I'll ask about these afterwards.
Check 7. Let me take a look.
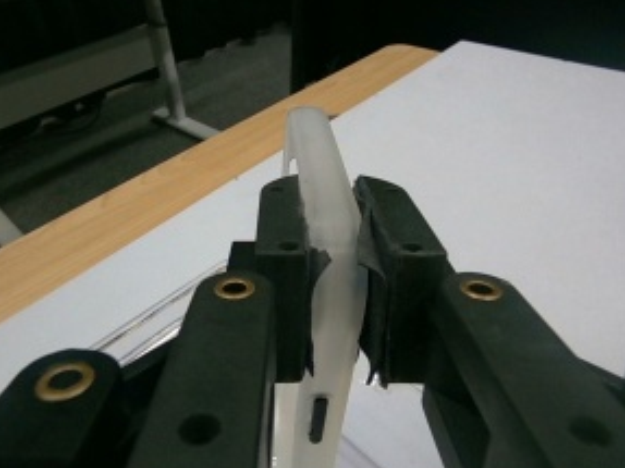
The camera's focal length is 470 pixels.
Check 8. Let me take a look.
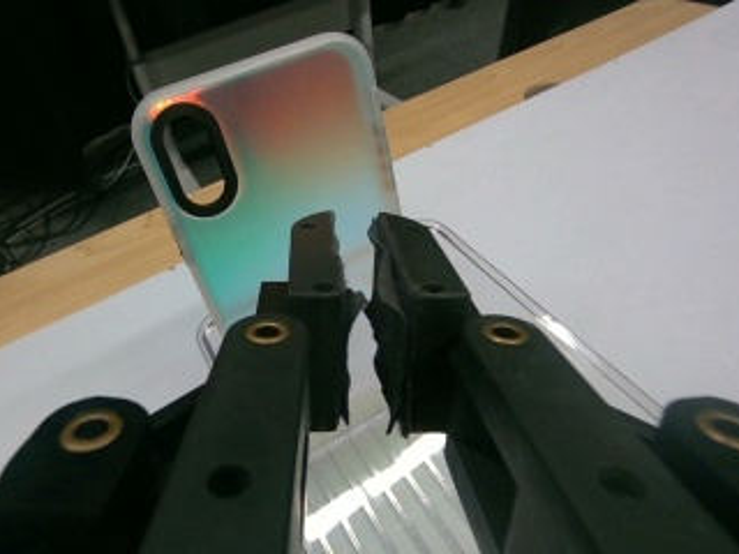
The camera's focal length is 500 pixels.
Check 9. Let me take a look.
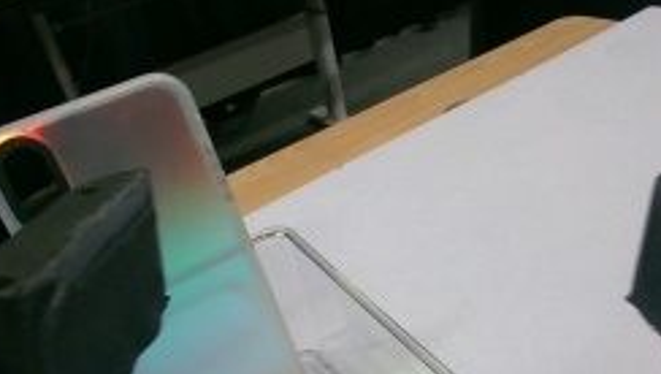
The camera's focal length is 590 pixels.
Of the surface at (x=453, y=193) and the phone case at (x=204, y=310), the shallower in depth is the phone case at (x=204, y=310).
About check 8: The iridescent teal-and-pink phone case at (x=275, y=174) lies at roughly 151 mm from the camera.
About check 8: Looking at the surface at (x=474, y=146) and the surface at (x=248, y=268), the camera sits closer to the surface at (x=248, y=268).
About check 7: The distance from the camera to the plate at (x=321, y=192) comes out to 107 mm.
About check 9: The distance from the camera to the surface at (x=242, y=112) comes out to 2197 mm.
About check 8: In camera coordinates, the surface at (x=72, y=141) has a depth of 1376 mm.
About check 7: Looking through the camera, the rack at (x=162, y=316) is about 275 mm away.
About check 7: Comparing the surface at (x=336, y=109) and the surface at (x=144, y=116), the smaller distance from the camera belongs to the surface at (x=336, y=109).
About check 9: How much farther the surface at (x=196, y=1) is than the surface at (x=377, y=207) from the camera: 1414 mm.
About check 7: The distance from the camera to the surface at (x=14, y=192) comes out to 1506 mm.
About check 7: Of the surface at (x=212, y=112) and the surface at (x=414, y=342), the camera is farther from the surface at (x=212, y=112).
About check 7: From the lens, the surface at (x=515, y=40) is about 1060 mm away.
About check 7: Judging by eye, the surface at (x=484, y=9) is 1097 mm from the camera.
